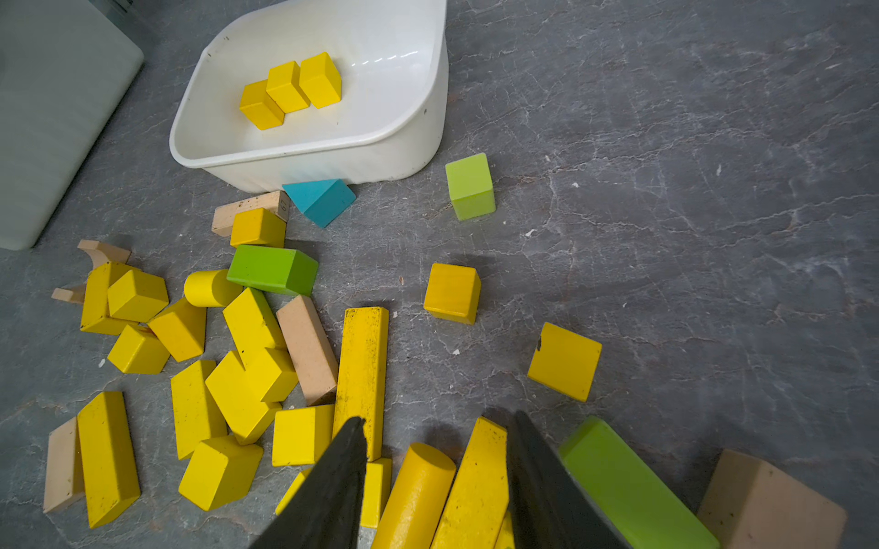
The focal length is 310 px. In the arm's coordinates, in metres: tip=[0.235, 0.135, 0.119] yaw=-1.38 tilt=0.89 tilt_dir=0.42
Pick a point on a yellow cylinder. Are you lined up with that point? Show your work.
Yellow cylinder: pixel (418, 490)
Going straight down, the gripper lands at: (478, 424)
Gap right in the image ≈ -0.033 m
Gap up in the image ≈ -0.030 m
Image right, in the arm's axes = (cos(yaw), sin(yaw)) = (cos(-1.38), sin(-1.38)) = (0.190, -0.982)
Image up, in the arm's axes = (-sin(yaw), cos(yaw)) = (0.982, 0.190)
Move = gap right × image right + gap up × image up = -0.033 × (0.190, -0.982) + (-0.030) × (0.982, 0.190) = (-0.036, 0.027) m
Goal = tip + move = (0.235, 0.135) + (-0.036, 0.027) = (0.199, 0.162) m
Length of the move = √((-0.036)² + 0.027²) = 0.045 m
Lined up (within 0.02 m)? 0.045 ≥ 0.02, so no
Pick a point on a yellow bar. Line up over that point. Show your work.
Yellow bar: pixel (480, 479)
Going straight down, the gripper lands at: (478, 424)
Gap right in the image ≈ 0.000 m
Gap up in the image ≈ -0.026 m
Image right, in the arm's axes = (cos(yaw), sin(yaw)) = (cos(-1.38), sin(-1.38)) = (0.190, -0.982)
Image up, in the arm's axes = (-sin(yaw), cos(yaw)) = (0.982, 0.190)
Move = gap right × image right + gap up × image up = 0.000 × (0.190, -0.982) + (-0.026) × (0.982, 0.190) = (-0.026, -0.005) m
Goal = tip + move = (0.235, 0.135) + (-0.026, -0.005) = (0.209, 0.130) m
Length of the move = √((-0.026)² + (-0.005)²) = 0.026 m
Lined up already (within 0.02 m)? 0.026 ≥ 0.02, so no
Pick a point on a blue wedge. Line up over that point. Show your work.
Blue wedge: pixel (321, 199)
Going straight down, the gripper lands at: (478, 424)
Gap right in the image ≈ -0.118 m
Gap up in the image ≈ 0.154 m
Image right, in the arm's axes = (cos(yaw), sin(yaw)) = (cos(-1.38), sin(-1.38)) = (0.190, -0.982)
Image up, in the arm's axes = (-sin(yaw), cos(yaw)) = (0.982, 0.190)
Move = gap right × image right + gap up × image up = -0.118 × (0.190, -0.982) + 0.154 × (0.982, 0.190) = (0.129, 0.145) m
Goal = tip + move = (0.235, 0.135) + (0.129, 0.145) = (0.364, 0.280) m
Length of the move = √(0.129² + 0.145²) = 0.194 m
Lined up already (within 0.02 m)? 0.194 ≥ 0.02, so no
